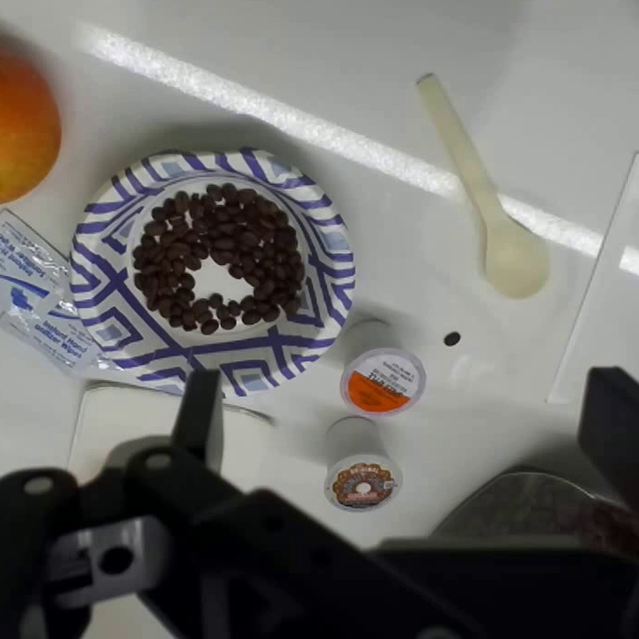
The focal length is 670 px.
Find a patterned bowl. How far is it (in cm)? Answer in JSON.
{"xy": [259, 353], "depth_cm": 39.7}
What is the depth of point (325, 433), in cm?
45.7
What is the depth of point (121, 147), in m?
0.351
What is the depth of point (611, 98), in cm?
35.2
